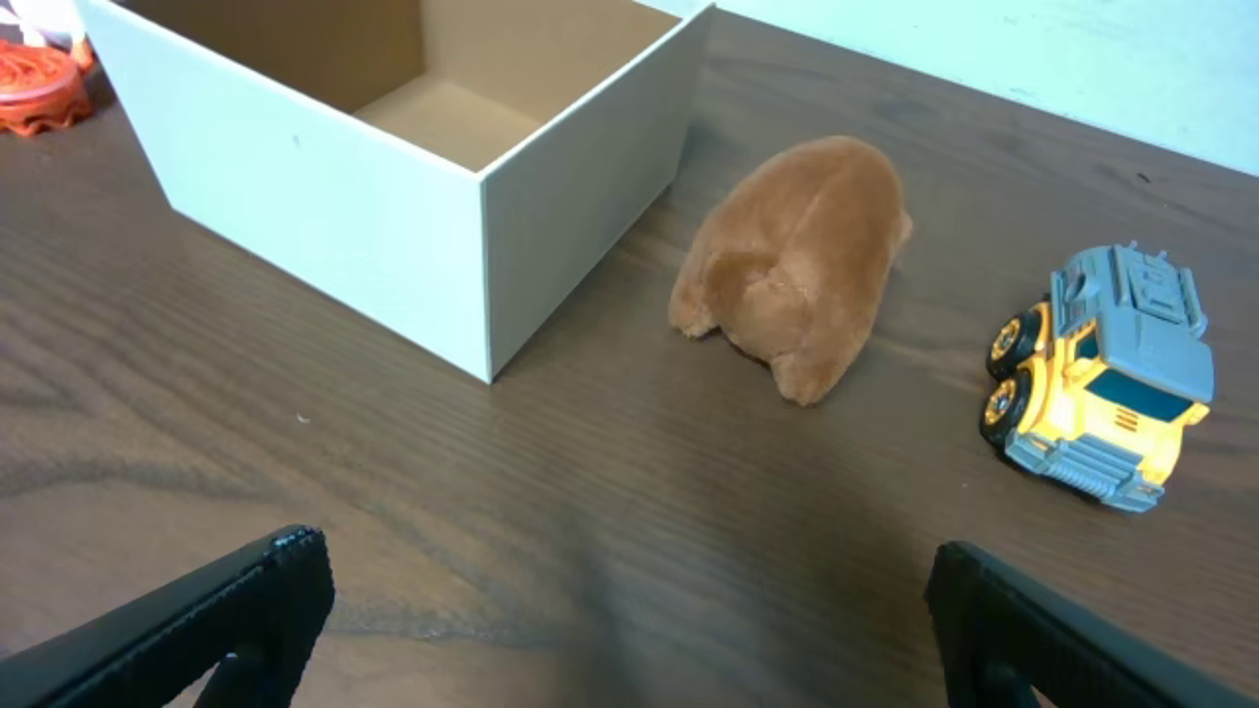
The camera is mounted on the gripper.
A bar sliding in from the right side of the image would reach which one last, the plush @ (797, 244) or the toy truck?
the plush
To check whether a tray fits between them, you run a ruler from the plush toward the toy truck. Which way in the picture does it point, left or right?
right
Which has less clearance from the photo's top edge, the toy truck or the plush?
the plush
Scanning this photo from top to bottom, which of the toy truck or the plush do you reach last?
the toy truck
